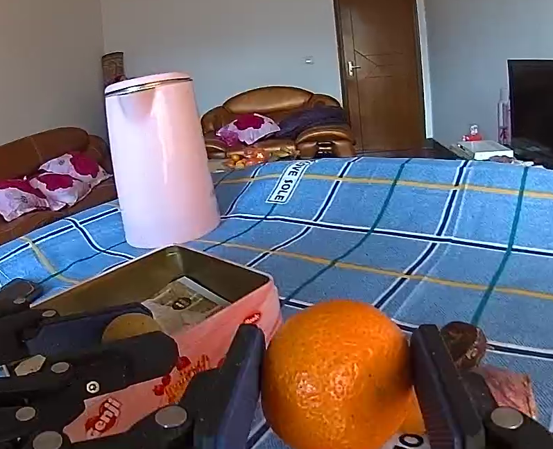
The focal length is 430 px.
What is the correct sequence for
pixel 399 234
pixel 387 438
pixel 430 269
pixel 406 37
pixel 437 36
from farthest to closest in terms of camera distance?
pixel 406 37
pixel 437 36
pixel 399 234
pixel 430 269
pixel 387 438

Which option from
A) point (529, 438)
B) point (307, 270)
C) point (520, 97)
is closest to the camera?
point (529, 438)

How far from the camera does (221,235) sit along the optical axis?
0.540m

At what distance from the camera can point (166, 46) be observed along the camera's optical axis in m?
4.260

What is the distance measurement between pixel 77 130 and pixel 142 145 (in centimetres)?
346.8

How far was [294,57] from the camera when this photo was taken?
4.226 metres

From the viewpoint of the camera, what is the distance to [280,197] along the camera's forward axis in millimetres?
585

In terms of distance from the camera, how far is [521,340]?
254 millimetres

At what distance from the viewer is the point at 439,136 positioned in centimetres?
413.8

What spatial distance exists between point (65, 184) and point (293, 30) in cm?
281.4

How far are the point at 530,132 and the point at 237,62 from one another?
3251mm

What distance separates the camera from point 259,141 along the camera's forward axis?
3.578m

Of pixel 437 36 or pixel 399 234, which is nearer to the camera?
pixel 399 234

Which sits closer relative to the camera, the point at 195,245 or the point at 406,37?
the point at 195,245

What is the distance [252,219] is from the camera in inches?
22.45

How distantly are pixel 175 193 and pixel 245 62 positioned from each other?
4.094 meters

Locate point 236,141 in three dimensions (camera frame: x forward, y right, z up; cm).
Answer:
(361.0, -34.7, 70.6)

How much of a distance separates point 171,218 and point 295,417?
46.1 centimetres

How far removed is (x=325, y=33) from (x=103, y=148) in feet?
8.174

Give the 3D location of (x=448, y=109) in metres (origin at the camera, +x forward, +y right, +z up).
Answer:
(3.706, 1.607, 1.100)

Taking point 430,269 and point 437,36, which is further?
point 437,36

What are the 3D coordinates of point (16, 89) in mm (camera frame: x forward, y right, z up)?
(2945, -2204, 1102)

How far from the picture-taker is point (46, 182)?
98.66 inches
